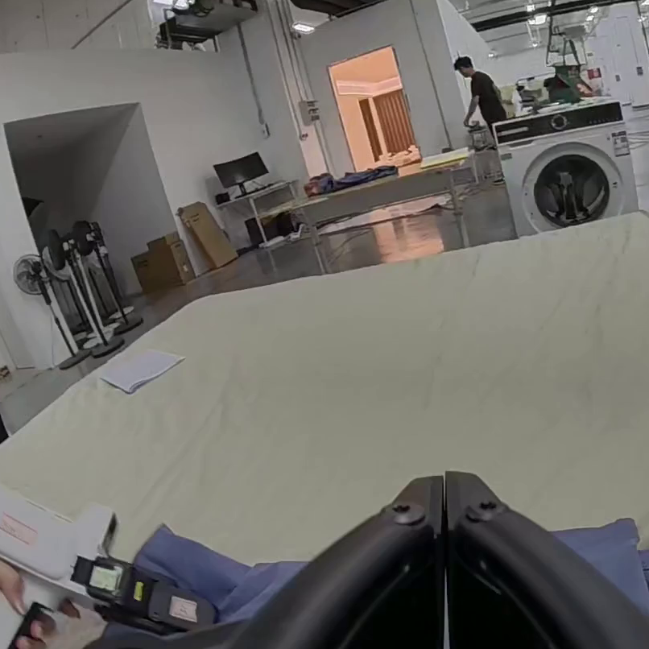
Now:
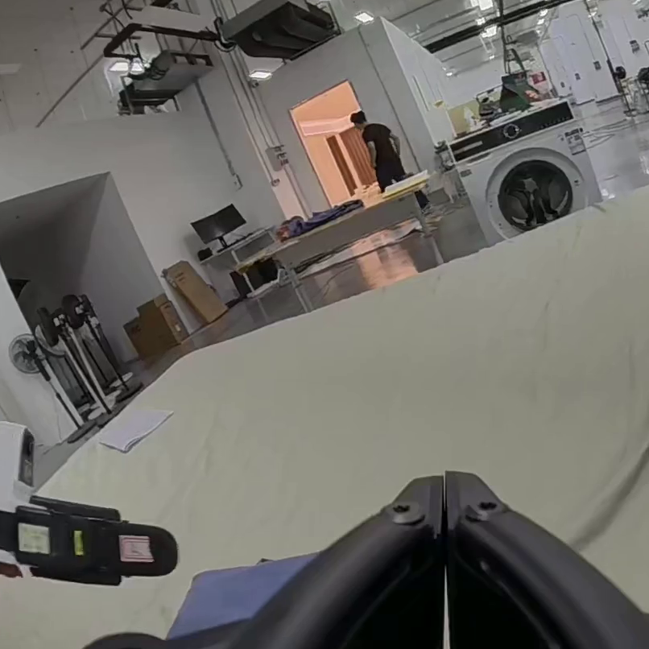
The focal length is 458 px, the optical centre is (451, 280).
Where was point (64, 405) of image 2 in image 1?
[60, 330]
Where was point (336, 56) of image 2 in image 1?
[383, 20]
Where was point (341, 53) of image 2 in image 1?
[389, 18]
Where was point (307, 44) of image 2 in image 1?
[356, 4]
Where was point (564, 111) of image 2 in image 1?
[615, 111]
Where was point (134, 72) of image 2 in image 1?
[178, 7]
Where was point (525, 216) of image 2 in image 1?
[556, 209]
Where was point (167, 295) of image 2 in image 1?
[180, 234]
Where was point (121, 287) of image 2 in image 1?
[135, 219]
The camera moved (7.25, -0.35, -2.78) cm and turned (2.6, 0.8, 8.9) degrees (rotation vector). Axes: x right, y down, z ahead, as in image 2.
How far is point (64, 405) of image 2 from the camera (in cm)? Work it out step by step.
Same point in image 1: (60, 330)
Lens distortion: too large to triangulate
Depth by eye ≈ 313.4 cm
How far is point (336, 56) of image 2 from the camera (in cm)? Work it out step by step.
Same point in image 1: (383, 20)
Lens distortion: too large to triangulate
Depth by eye ≈ 647.2 cm
